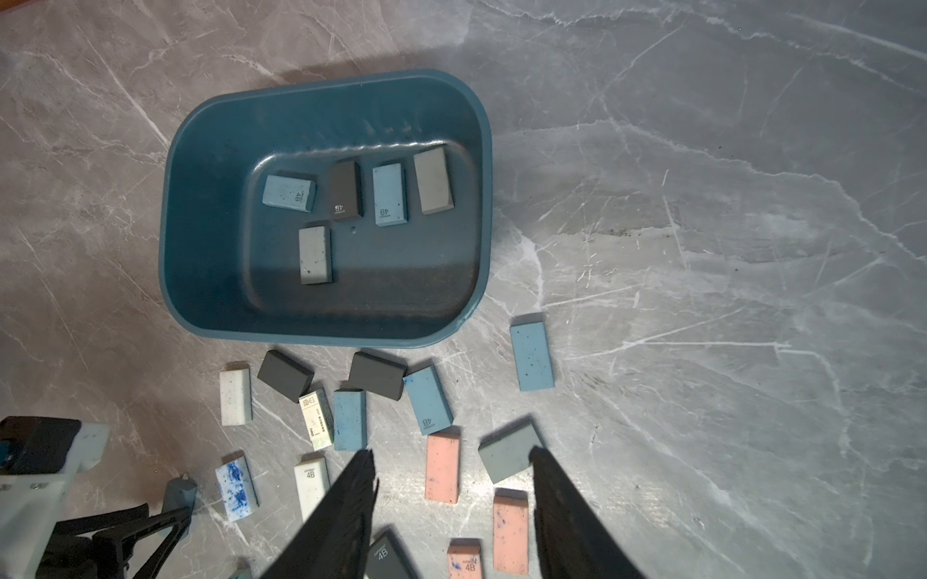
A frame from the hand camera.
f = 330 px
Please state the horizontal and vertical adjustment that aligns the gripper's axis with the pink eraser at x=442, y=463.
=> Left by 0.010 meters; down by 0.134 meters
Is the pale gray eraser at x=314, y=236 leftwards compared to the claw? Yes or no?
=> Yes
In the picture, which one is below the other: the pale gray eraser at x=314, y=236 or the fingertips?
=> The fingertips
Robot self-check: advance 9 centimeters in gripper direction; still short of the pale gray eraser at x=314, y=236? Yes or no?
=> Yes
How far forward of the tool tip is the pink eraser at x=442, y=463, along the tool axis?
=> 0.099 meters
